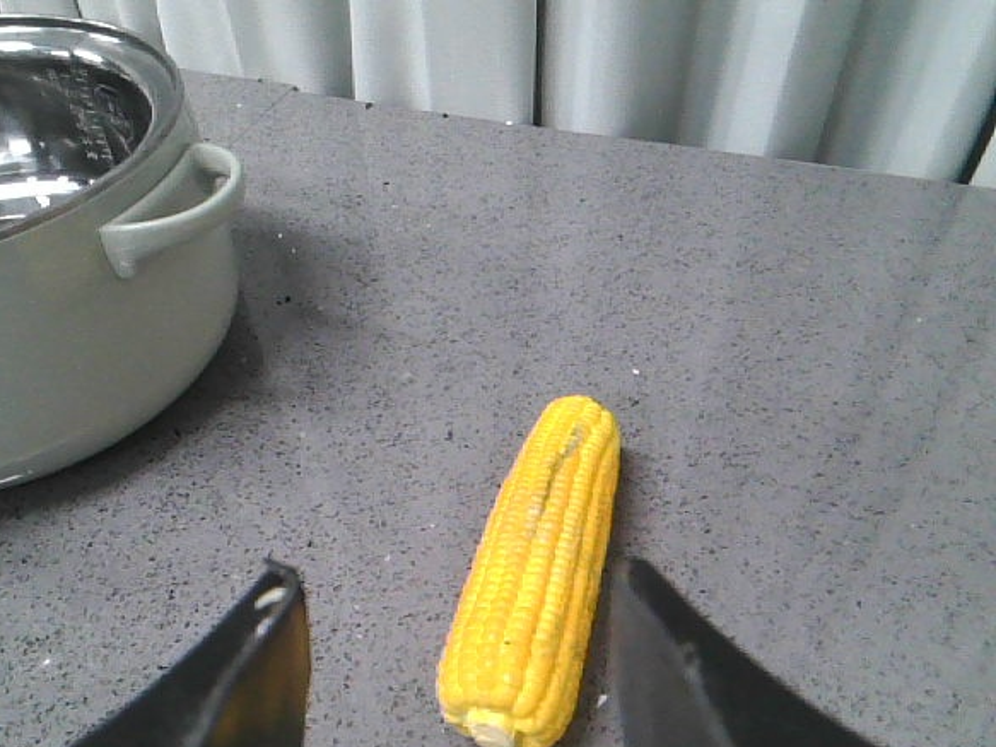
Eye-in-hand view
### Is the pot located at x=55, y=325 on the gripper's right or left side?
Left.

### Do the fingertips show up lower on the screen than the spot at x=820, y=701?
No.

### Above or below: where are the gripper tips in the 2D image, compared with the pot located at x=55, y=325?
Below.

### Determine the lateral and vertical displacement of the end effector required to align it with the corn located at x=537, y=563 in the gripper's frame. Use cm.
3.1 cm right and 9.0 cm down.

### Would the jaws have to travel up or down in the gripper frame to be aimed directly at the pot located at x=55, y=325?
Down.

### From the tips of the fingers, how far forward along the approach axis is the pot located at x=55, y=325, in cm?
22.5 cm.

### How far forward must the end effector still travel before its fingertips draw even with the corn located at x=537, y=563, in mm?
158 mm.

